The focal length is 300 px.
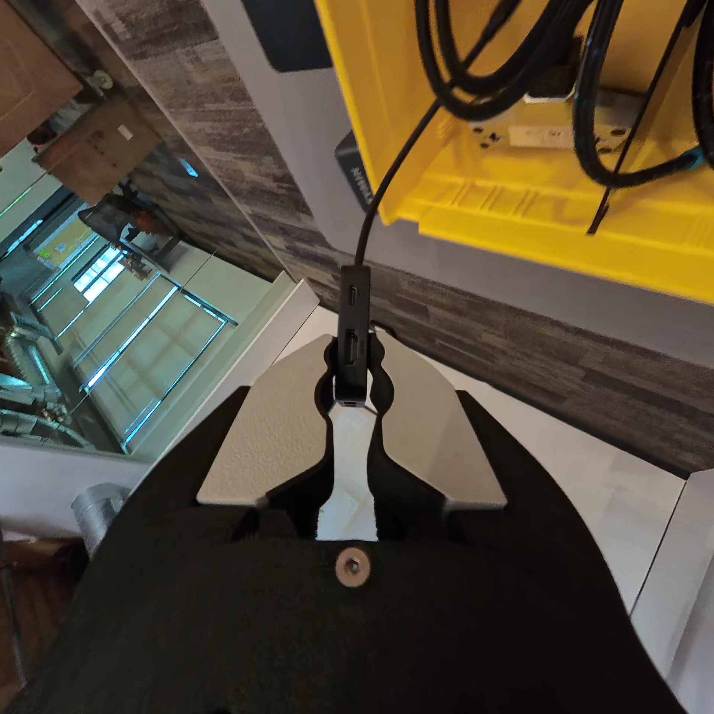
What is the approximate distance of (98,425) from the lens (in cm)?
390.3

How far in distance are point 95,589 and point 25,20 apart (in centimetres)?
307.2

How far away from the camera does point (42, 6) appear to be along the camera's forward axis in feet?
5.94

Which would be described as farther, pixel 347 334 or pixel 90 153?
pixel 90 153

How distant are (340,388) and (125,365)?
551.0 centimetres

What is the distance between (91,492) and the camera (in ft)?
8.29

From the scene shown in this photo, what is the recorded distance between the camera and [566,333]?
4.981 ft

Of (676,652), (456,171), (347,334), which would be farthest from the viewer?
(676,652)

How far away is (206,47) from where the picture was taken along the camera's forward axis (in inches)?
52.16

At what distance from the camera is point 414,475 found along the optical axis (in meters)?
0.07

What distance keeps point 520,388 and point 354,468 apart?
5.044ft

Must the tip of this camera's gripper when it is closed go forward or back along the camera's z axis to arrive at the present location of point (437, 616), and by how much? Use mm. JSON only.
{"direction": "back", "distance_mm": 100}

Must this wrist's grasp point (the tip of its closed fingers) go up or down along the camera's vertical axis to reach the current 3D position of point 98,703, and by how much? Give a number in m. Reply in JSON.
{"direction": "down", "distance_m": 0.051}

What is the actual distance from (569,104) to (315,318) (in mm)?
3416

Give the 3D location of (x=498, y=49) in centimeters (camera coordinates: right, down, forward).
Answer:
(9.4, -20.3, 19.8)

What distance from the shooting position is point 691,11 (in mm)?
112

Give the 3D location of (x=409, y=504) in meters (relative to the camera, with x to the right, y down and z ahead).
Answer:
(0.012, 0.033, 0.068)

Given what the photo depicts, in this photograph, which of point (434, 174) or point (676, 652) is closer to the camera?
point (434, 174)

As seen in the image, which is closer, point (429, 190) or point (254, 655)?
point (254, 655)

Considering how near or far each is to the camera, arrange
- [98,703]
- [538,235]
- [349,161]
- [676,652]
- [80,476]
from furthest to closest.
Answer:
[80,476], [676,652], [349,161], [538,235], [98,703]

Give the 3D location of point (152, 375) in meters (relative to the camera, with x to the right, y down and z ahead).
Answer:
(-2.829, 0.260, 4.147)

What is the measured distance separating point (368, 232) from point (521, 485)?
16.1 centimetres

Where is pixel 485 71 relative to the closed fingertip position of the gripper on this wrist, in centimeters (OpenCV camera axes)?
(9.1, -19.1, 6.6)

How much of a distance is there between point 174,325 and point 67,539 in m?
2.79

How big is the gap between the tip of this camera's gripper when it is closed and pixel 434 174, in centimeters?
18.8

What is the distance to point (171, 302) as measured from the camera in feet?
15.60

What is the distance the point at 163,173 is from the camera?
3.13 metres
